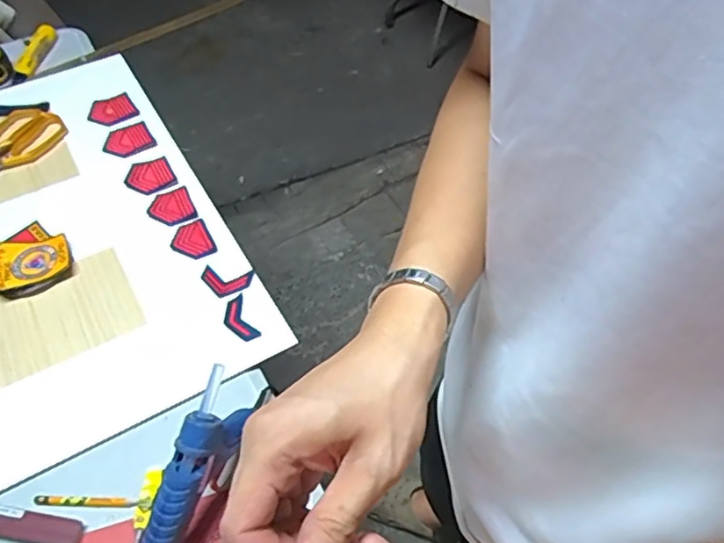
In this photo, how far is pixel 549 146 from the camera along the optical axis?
27.9cm

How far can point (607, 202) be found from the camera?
0.847ft

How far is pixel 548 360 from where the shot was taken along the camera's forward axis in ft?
1.055

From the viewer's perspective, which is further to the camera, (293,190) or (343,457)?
(293,190)

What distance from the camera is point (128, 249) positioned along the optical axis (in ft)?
2.615

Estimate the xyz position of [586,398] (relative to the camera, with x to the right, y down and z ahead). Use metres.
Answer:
(0.108, 0.061, 0.295)

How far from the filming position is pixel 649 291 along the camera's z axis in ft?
0.780

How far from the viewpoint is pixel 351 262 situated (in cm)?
172.1

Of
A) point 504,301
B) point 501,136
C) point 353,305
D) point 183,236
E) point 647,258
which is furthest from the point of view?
point 353,305

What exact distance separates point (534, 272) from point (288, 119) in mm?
1905

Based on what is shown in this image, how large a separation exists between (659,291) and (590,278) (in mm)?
47

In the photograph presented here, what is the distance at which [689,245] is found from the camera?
0.708 ft

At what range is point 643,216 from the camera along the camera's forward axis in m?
0.232

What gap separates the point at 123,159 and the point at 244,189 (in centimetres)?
100.6

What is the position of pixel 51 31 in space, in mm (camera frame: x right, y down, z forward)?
(-549, -425, 1080)

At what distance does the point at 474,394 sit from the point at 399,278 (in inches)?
5.23

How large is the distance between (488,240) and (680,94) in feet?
0.532

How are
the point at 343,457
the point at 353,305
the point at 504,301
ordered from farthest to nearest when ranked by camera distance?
the point at 353,305 > the point at 504,301 > the point at 343,457

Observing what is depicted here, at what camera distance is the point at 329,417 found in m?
0.264

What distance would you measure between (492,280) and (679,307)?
0.145 m

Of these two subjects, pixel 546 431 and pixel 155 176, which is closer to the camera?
pixel 546 431

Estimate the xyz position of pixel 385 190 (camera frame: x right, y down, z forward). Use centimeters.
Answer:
(7.2, -25.2, 189.5)
